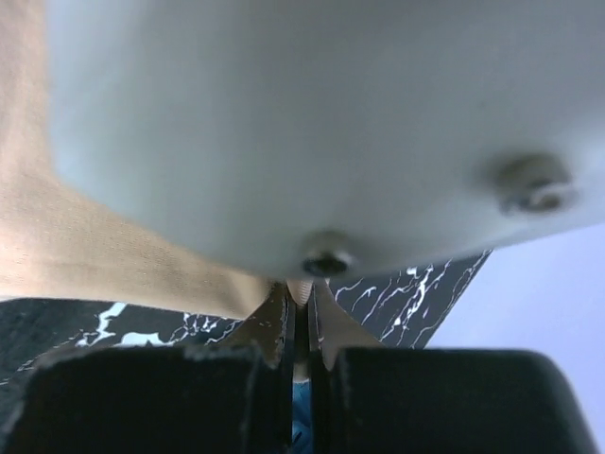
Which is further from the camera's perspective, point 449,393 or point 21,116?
point 21,116

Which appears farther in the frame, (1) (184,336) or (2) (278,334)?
(1) (184,336)

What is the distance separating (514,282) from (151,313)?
39.0cm

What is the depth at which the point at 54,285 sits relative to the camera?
15.0 cm

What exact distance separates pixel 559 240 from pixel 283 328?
0.442 meters

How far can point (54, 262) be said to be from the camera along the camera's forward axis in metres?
0.147

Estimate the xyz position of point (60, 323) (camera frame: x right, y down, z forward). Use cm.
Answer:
(-11.8, 4.5, 17.6)

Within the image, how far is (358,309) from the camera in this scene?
0.300 metres

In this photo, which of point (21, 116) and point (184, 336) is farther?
point (184, 336)

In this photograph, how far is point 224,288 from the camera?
0.579 ft

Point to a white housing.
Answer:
(311,123)

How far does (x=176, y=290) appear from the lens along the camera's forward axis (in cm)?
17.2

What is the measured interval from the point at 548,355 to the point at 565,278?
0.283ft

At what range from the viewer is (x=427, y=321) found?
1.199 ft

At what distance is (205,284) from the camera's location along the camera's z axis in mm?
174

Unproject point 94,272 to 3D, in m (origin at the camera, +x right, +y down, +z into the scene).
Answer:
(-0.090, 0.018, 0.157)

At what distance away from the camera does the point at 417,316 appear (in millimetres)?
352

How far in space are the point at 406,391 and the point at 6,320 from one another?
0.196 metres
